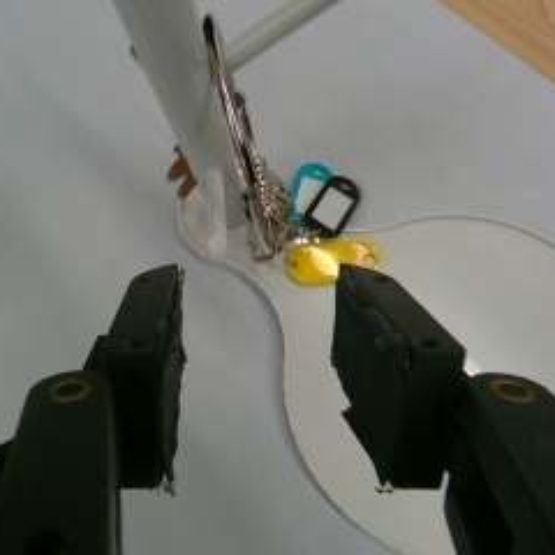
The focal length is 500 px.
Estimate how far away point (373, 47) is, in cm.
29.8
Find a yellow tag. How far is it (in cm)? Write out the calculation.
Pixel: (313, 260)
Edges: (287, 262), (380, 262)
Size in pixels = 380 - 287 = 93 px
Physical size ≈ 4.9 cm
Distance from the camera = focal length × physical size / size in pixels = 500 × 4.9 / 93 = 26.3 cm
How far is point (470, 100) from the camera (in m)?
0.282
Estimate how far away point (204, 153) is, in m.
0.194
